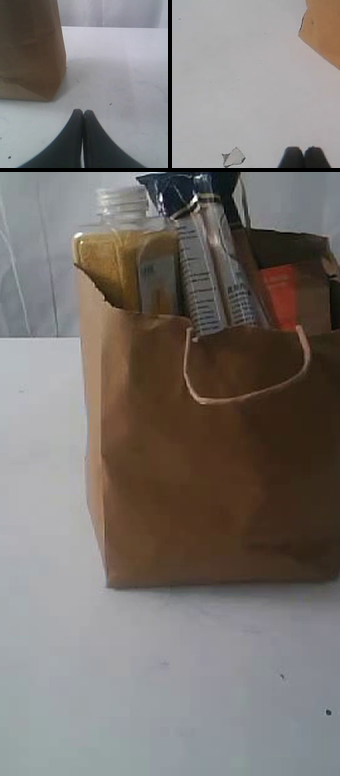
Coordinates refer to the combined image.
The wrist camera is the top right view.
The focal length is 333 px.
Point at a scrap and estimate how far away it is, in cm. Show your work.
Location: (233, 157)
Endpoints: (223, 159), (243, 154)
Apparent size = √((243 − 223)² + (159 − 154)²) = 21 px
Physical size ≈ 2.0 cm
Depth = focal length × physical size ÷ apparent size = 333 × 2.0 ÷ 21 = 31.7 cm
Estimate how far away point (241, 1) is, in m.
0.621
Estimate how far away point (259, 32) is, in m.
0.519
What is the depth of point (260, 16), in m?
0.567
